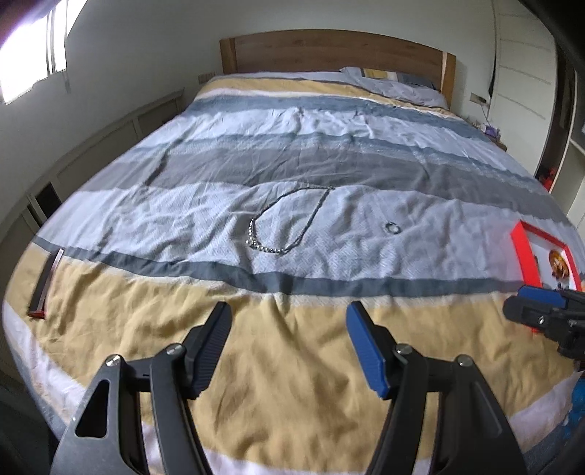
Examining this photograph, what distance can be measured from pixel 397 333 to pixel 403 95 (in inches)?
59.07

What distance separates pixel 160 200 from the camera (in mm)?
354

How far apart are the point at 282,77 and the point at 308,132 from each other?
0.95 metres

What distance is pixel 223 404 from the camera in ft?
0.49

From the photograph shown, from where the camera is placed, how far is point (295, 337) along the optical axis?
193 mm

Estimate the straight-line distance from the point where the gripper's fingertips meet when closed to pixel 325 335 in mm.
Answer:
86

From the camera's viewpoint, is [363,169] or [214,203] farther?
[363,169]

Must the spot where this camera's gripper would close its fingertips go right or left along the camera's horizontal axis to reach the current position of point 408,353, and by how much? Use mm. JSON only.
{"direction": "right", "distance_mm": 46}

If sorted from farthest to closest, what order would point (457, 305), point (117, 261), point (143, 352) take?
point (117, 261) → point (457, 305) → point (143, 352)

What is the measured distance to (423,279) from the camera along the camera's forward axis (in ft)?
0.74

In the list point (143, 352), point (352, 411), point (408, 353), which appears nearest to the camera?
point (408, 353)

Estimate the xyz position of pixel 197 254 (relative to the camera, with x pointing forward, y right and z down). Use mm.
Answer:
(263, -114, 11)

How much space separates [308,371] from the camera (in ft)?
0.55

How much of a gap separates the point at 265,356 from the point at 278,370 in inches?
0.70

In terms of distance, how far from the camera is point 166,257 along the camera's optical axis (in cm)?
26.1

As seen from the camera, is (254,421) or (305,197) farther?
(305,197)

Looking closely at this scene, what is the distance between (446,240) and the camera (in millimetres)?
267

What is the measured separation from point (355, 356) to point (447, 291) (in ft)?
0.46

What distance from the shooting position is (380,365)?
0.07 meters

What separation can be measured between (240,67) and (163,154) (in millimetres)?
1412

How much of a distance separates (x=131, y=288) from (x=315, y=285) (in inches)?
8.97

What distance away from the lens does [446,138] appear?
1.942 ft

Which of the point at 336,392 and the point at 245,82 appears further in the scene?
the point at 245,82

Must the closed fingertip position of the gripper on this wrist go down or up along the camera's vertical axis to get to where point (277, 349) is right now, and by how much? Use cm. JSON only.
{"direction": "down", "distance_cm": 5.6}

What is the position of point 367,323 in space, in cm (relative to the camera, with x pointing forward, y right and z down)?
(9.5, 3.6, 3.6)

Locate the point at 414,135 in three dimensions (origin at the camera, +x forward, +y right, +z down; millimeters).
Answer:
(576, 401, -354)

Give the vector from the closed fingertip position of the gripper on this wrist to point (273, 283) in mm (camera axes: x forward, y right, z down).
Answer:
(106, -17, 5)
